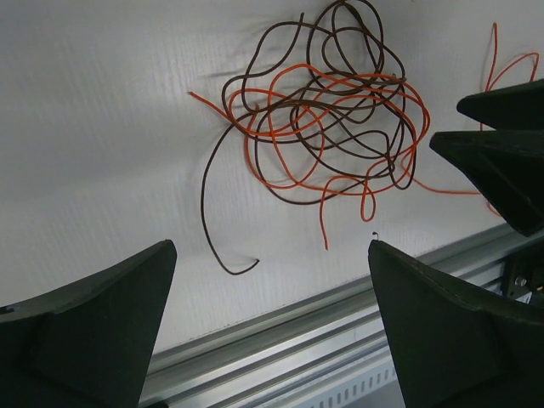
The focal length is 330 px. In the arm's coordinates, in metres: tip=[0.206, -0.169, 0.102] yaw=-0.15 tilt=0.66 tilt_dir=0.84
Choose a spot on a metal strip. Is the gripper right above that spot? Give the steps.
Metal strip: at (269, 357)
Going straight down, the gripper lands at: (207, 196)
Gap right in the picture ≈ 0.052 m
Gap up in the picture ≈ -0.169 m
Picture right, in the arm's axes = (cos(yaw), sin(yaw)) = (cos(-0.15), sin(-0.15)) = (0.989, -0.149)
Picture up, in the arm's axes = (-sin(yaw), cos(yaw)) = (0.149, 0.989)
Move = gap right × picture right + gap up × picture up = 0.052 × (0.989, -0.149) + (-0.169) × (0.149, 0.989) = (0.026, -0.175) m
Target = tip + move = (0.206, -0.169) + (0.026, -0.175) = (0.232, -0.344) m
Length of the move = √(0.026² + (-0.175)²) = 0.177 m
Lined up (within 0.02 m)? 0.177 ≥ 0.02, so no
